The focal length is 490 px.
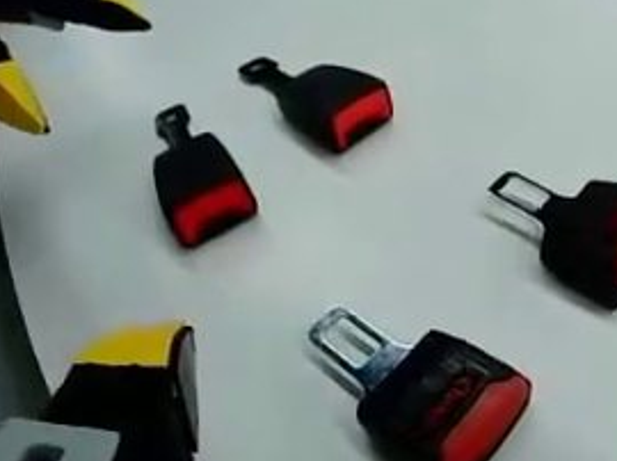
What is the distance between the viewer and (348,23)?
1.402 ft

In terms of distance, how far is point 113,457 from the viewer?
0.098 m

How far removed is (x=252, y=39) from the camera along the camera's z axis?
45.3 cm

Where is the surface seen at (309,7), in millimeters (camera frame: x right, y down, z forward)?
(-5, -237, 480)

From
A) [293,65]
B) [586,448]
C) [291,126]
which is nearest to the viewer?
[586,448]

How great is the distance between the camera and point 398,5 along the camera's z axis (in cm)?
43.2

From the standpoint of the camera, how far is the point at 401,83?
0.335 m

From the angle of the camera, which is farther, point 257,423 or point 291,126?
point 291,126

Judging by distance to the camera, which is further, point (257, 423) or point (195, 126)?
point (195, 126)

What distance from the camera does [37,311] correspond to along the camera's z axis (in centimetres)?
27.1

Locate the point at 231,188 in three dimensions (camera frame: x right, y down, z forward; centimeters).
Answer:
(-4.2, -2.2, 26.1)

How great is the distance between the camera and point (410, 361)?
170 mm

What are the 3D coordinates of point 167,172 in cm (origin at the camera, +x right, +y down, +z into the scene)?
(-8.6, -3.2, 28.4)

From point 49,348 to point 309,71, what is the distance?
254mm

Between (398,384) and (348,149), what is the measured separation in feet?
0.556

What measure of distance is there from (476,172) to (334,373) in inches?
5.38

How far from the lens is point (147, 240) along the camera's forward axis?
289 mm

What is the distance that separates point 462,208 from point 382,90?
0.316ft

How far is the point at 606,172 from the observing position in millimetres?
227

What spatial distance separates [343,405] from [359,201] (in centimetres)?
11.8

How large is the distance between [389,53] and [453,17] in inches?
3.20

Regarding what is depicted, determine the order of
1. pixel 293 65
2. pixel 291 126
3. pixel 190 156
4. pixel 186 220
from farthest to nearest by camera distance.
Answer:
1. pixel 293 65
2. pixel 291 126
3. pixel 190 156
4. pixel 186 220

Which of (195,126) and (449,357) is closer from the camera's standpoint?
(449,357)
